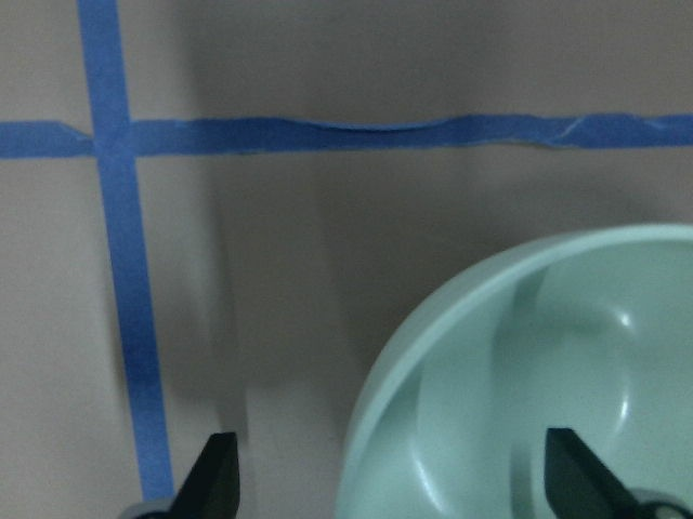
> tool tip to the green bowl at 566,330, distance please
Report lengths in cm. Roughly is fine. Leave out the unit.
7
